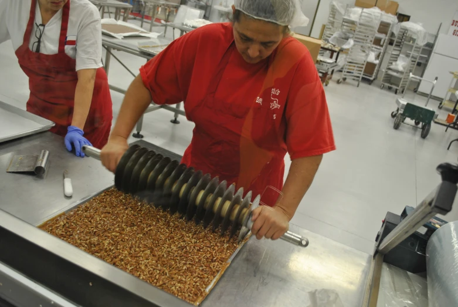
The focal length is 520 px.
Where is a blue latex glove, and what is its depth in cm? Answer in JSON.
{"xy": [75, 140], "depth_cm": 199.3}
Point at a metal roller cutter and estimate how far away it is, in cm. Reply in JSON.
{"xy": [186, 192], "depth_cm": 154.9}
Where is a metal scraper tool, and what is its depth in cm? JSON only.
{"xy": [30, 164], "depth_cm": 181.5}
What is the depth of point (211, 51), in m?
1.799
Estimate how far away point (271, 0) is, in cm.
158.4
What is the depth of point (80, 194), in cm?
177.7
